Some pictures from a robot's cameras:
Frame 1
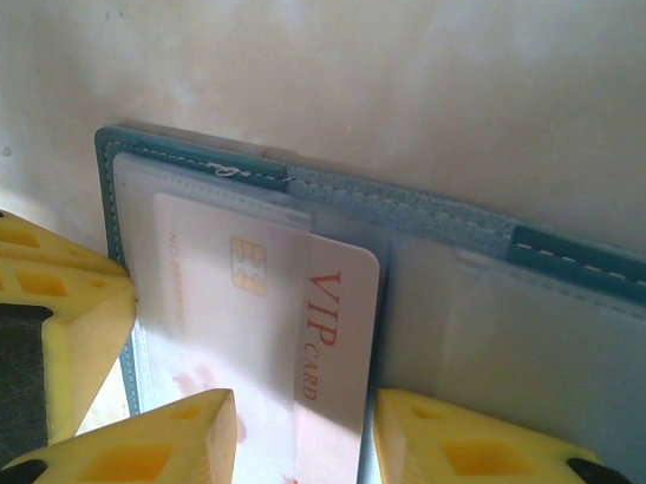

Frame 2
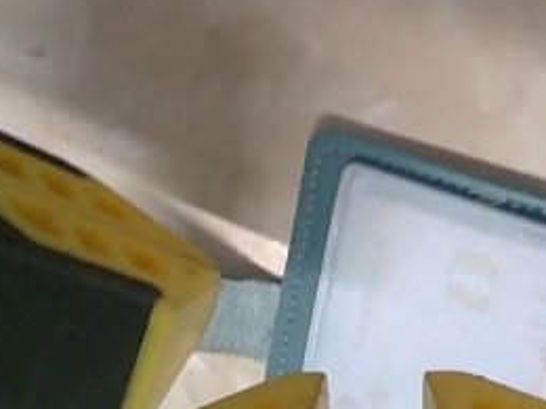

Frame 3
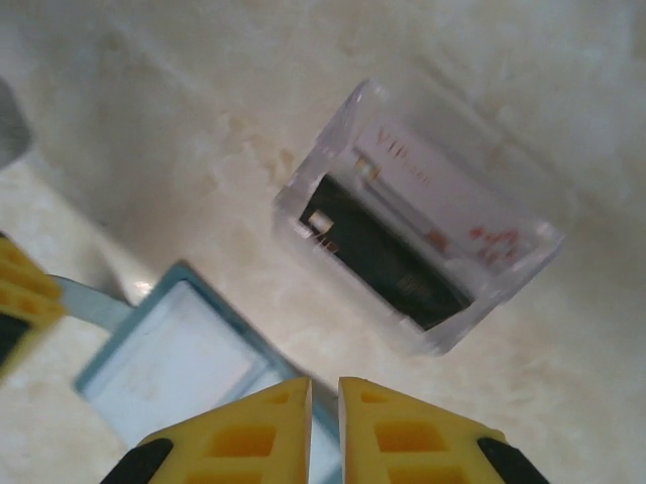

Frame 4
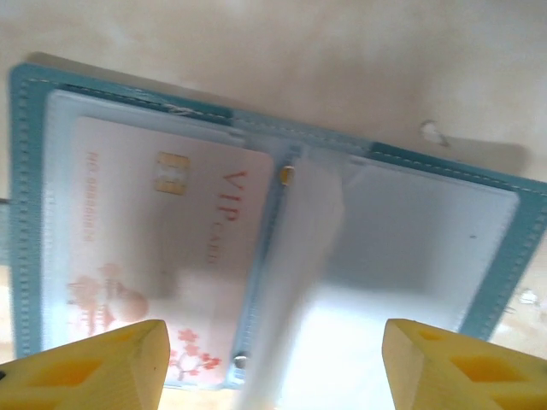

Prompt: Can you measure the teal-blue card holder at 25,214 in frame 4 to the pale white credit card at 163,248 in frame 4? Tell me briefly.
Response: Straight line: 4.1cm.

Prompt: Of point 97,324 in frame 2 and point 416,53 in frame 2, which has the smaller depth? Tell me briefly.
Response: Point 97,324 in frame 2.

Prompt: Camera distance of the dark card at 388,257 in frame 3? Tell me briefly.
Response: It's about 18.1cm away.

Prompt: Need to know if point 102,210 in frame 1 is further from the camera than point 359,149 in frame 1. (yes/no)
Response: yes

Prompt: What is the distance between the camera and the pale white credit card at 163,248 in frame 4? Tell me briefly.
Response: I'd estimate 10.3cm.

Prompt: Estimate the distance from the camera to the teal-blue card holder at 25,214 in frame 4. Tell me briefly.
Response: About 9.8cm from the camera.

